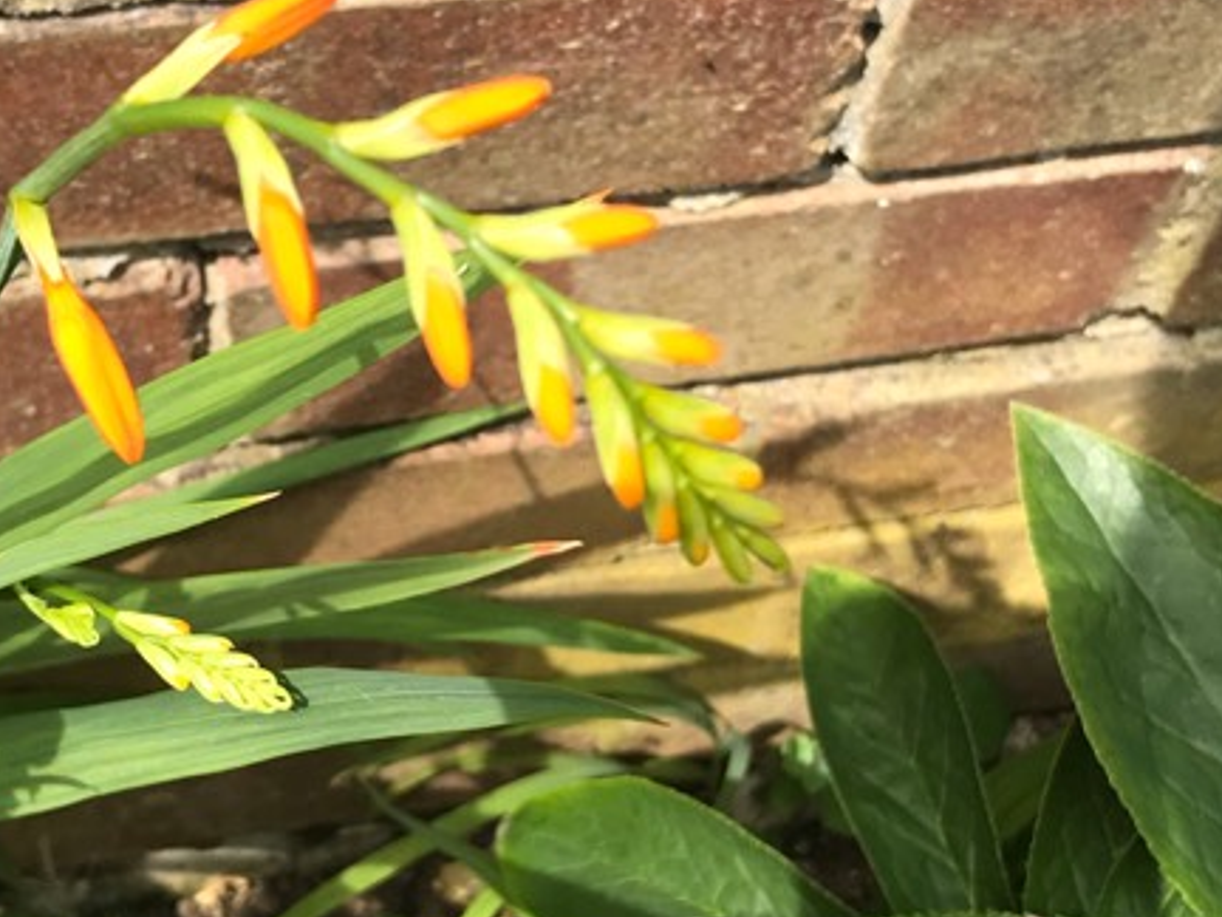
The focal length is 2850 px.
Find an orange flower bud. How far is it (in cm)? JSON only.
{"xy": [442, 117], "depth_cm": 35.7}
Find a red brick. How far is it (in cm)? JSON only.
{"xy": [380, 49], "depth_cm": 51.8}
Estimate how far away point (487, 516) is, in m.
0.644
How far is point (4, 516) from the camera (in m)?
0.538
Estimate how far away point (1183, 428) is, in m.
0.663
